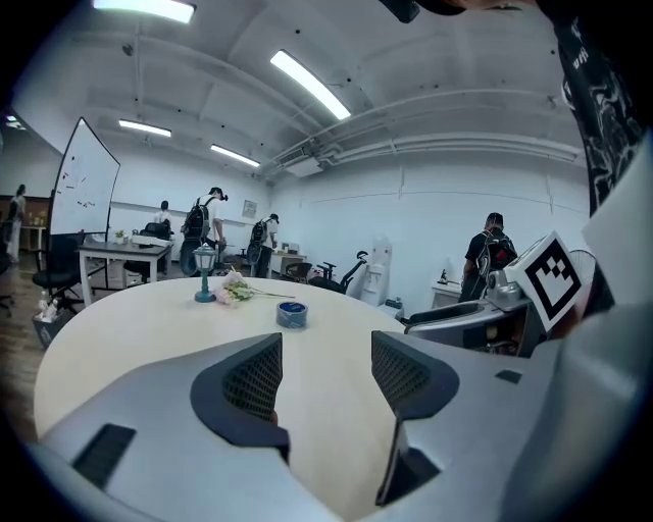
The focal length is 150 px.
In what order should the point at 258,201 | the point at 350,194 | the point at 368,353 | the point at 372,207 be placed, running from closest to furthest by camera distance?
1. the point at 368,353
2. the point at 372,207
3. the point at 350,194
4. the point at 258,201

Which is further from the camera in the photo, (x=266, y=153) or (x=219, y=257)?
(x=219, y=257)

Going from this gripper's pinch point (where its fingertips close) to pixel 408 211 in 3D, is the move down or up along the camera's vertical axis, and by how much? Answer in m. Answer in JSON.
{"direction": "up", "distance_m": 0.923}

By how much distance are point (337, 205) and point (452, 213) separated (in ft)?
7.661

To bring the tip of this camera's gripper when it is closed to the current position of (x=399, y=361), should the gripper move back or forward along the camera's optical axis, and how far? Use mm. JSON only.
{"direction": "back", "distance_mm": 42}

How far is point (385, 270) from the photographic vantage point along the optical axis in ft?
8.185

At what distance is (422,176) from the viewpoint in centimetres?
230.0

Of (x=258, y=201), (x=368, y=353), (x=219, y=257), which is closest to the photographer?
(x=368, y=353)

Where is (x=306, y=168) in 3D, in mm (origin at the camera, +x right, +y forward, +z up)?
(-503, 3593, 2361)

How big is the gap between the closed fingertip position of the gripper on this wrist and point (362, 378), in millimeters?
219

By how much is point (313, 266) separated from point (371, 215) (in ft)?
5.972

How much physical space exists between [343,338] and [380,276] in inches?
87.55

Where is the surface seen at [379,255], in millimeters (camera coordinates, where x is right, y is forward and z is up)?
(894, 2540, 92)

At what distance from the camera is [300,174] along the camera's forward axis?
398.7 cm

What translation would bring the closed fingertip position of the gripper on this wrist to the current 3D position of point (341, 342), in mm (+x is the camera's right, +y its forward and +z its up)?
(30, 254, -153)

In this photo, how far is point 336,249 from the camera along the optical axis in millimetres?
3388

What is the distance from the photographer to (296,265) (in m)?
3.061

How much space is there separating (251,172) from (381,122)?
424.4 cm

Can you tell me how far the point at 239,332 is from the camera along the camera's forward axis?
326mm

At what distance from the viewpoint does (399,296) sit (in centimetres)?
248.4

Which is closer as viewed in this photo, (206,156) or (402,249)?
(402,249)

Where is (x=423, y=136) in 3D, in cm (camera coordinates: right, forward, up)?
(146.5, 171.1, 187.8)

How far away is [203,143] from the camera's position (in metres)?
2.884

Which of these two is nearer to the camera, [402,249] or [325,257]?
[402,249]

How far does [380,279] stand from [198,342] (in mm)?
2477

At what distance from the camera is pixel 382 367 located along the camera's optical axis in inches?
3.22

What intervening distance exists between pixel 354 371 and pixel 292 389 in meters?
0.124
